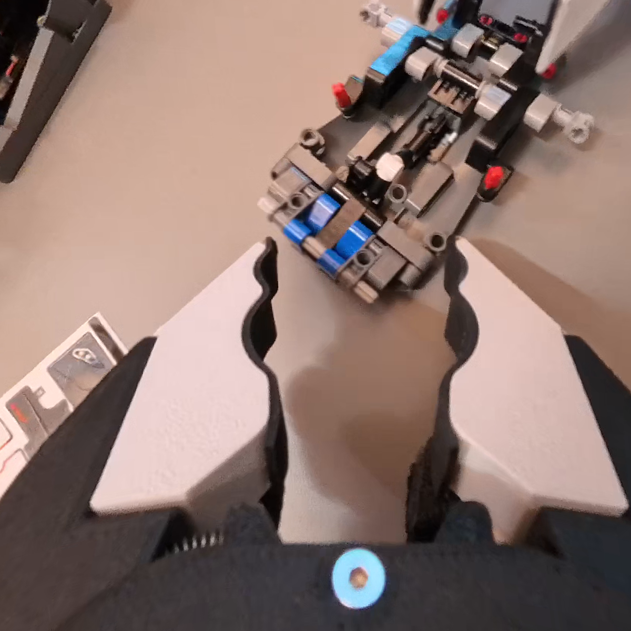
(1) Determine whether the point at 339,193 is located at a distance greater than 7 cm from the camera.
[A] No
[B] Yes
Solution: [B] Yes
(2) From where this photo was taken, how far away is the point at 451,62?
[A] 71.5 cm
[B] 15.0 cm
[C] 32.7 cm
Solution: [B] 15.0 cm
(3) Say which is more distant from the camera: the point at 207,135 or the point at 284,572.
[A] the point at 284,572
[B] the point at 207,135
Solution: [B] the point at 207,135
